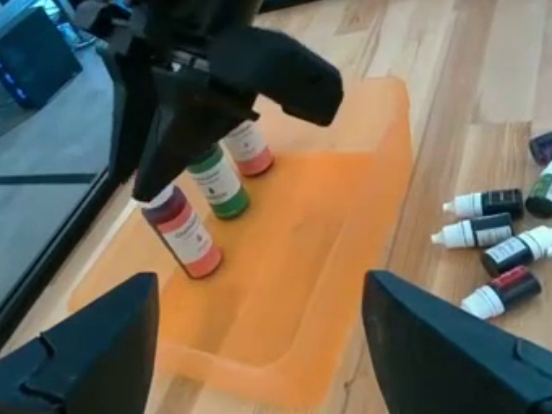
i need the depth for point (439, 7)
1) 102.7 cm
2) 59.7 cm
2)
Report the depth value at point (481, 385).
1) 7.0 cm
2) 14.1 cm
3) 28.5 cm
4) 3.4 cm
1)
Where along the depth axis is point (442, 26), counting from the camera?
1) 25.9 cm
2) 56.7 cm
3) 124.4 cm
2)
So how much further back is point (374, 54) than point (309, 275), then?
1) 31.0 cm
2) 11.5 cm
3) 7.0 cm
4) 18.8 cm
4)
What's the distance between point (114, 168) and point (439, 7)?
1) 88.3 cm
2) 44.7 cm
3) 174.3 cm
2)
